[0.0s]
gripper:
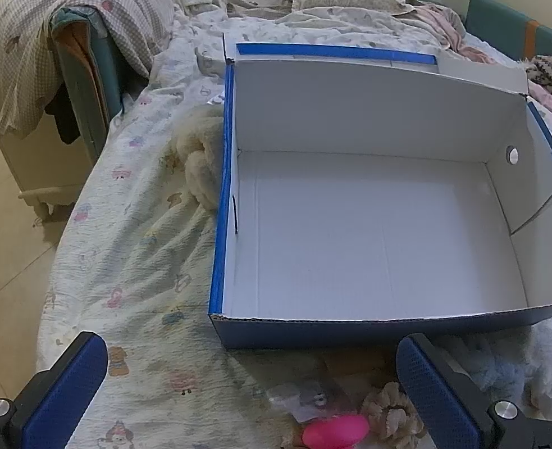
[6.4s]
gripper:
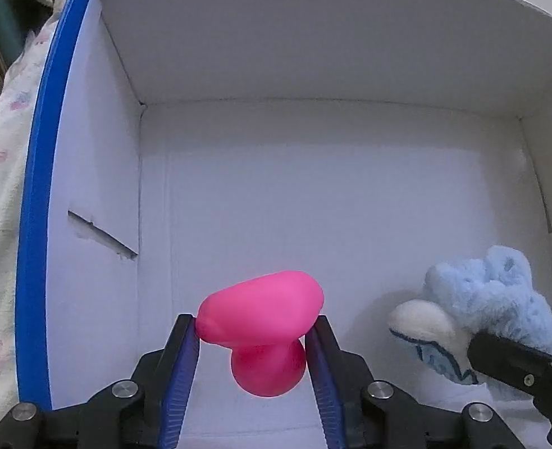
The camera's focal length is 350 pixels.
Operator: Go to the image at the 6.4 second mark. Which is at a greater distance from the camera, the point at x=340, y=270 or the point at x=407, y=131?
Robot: the point at x=407, y=131
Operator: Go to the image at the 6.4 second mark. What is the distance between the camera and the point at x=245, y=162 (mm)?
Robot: 219 millimetres
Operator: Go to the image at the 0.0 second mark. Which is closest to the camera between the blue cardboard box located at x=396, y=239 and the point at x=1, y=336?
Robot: the blue cardboard box located at x=396, y=239
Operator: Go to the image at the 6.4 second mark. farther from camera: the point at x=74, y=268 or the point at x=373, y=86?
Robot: the point at x=373, y=86
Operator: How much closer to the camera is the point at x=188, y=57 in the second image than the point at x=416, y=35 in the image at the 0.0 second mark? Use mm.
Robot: 773 millimetres
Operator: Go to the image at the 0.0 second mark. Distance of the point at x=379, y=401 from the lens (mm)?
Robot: 240 millimetres
